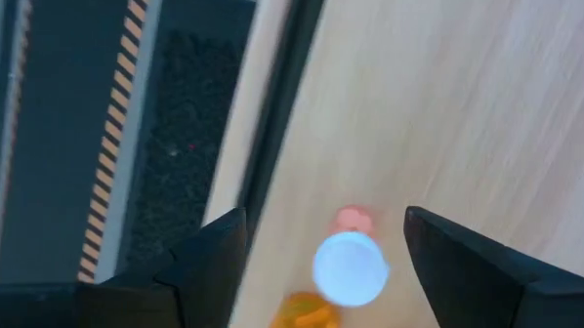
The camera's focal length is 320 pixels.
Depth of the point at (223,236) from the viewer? approximately 8.2 cm
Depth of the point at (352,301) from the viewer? approximately 11.2 cm
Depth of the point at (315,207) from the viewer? approximately 17.3 cm
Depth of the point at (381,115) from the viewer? approximately 16.1 cm
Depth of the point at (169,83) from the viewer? approximately 52.6 cm
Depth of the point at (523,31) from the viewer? approximately 14.4 cm
